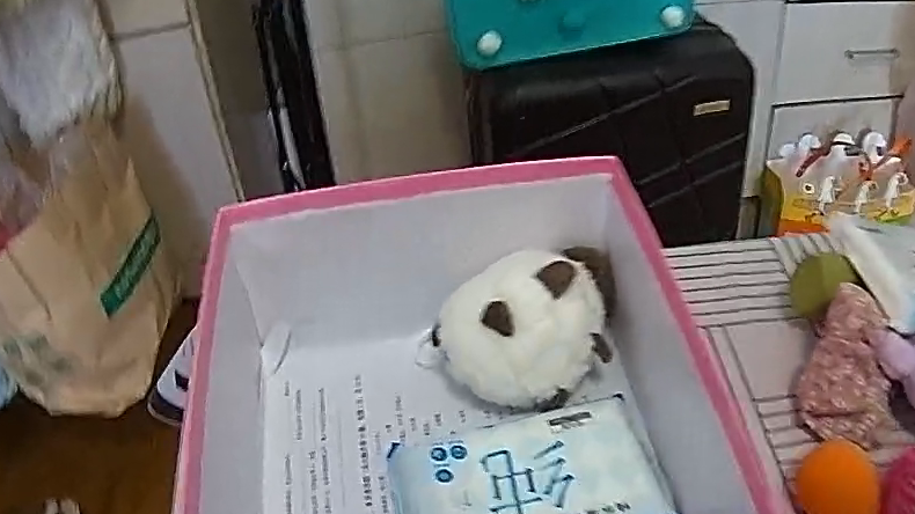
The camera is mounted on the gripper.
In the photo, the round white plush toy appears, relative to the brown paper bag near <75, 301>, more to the right.
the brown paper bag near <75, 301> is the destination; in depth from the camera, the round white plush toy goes farther
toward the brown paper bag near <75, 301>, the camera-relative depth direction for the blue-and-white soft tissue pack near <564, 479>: farther
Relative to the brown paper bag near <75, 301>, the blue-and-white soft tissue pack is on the right in the image.
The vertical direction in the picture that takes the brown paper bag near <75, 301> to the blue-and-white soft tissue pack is down.
